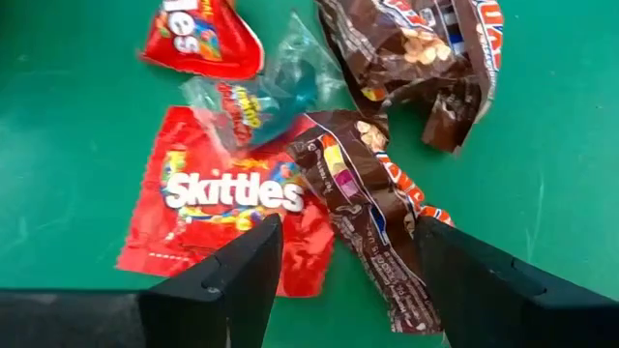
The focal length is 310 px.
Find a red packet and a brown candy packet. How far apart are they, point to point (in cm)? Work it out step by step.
Red packet: pixel (203, 43), depth ≈ 14.1 cm
Brown candy packet: pixel (416, 47), depth ≈ 11.4 cm
Gap across the image ≈ 8.9 cm
Depth gap = 14.1 − 11.4 = 2.7 cm
Total distance = √(gap across the image² + depth gap²) = √(8.9² + 2.7²) = 9.3 cm
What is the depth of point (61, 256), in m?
0.133
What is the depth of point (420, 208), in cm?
11.0
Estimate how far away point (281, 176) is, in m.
0.129
